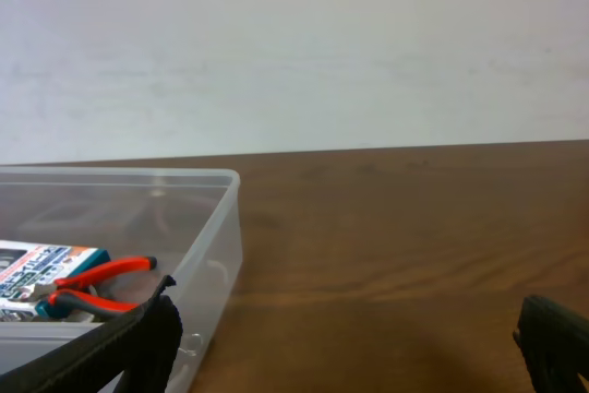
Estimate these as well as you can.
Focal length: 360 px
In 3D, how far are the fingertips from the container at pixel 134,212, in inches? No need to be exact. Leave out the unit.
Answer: 14
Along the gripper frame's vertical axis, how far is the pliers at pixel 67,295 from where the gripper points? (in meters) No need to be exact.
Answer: 0.13 down
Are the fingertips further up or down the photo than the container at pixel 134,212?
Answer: down
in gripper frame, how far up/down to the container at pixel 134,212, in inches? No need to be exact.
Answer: 4 down
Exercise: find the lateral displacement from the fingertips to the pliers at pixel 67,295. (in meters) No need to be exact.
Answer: 0.23 left
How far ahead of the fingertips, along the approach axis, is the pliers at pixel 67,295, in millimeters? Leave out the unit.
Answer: 159
